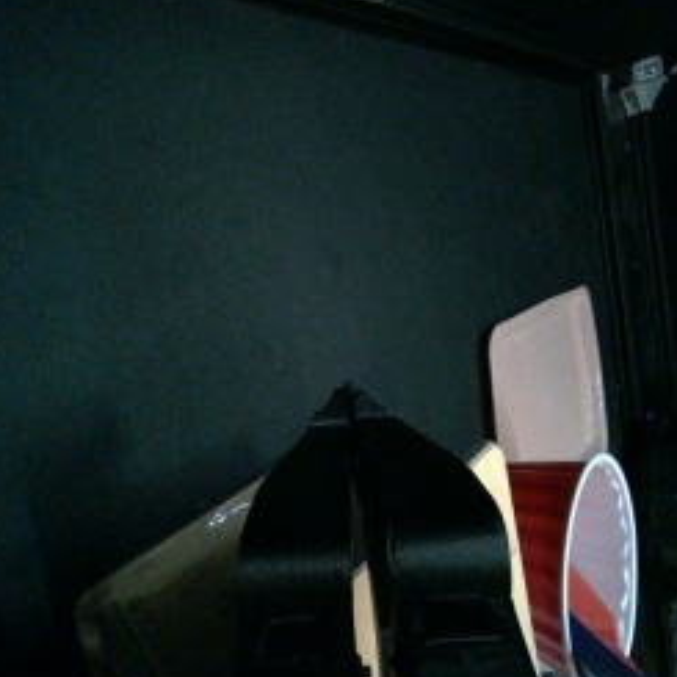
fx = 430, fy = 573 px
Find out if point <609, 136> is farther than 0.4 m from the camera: Yes.
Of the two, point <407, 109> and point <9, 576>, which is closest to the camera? Point <9, 576>.
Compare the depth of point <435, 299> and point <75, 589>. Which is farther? Point <435, 299>.
